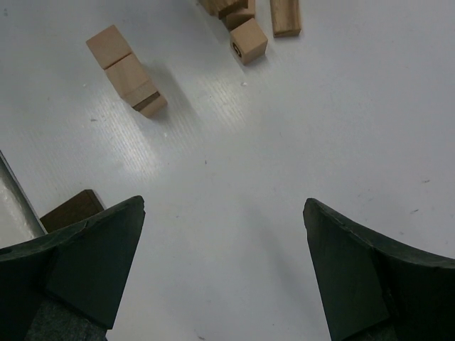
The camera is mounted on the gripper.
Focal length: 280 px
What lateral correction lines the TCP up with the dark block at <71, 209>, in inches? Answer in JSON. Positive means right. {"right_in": -6.7}
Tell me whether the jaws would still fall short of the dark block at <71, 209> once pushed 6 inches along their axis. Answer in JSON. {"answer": false}
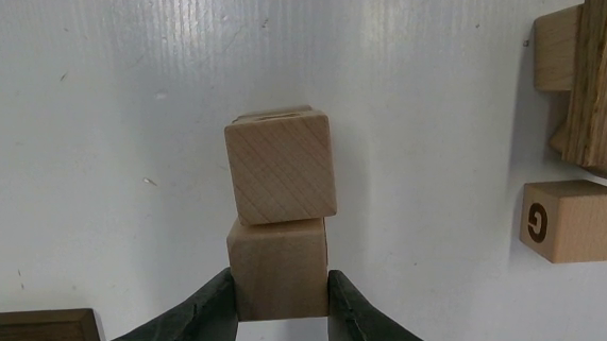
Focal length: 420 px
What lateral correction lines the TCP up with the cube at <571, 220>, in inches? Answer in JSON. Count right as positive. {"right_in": 4.7}
